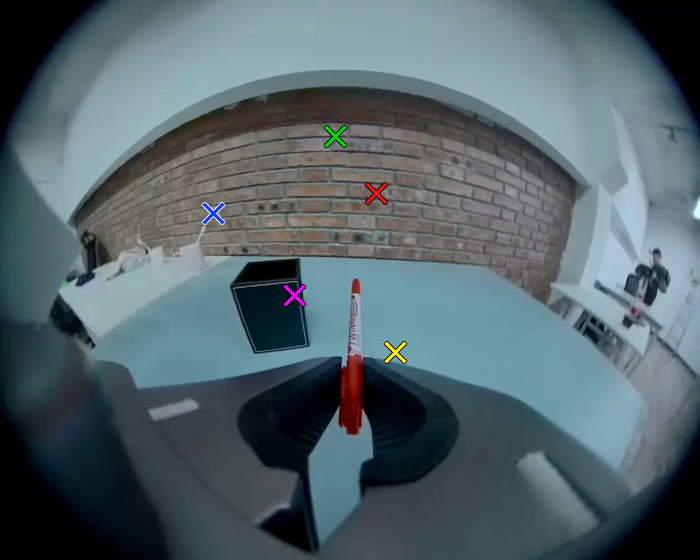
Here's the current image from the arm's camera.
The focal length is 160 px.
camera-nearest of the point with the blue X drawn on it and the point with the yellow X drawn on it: The point with the yellow X drawn on it.
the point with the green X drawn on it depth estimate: 489 millimeters.
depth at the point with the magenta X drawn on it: 199 millimeters.
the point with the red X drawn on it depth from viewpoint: 572 millimeters.
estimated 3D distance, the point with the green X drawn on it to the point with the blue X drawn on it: 604 millimeters.
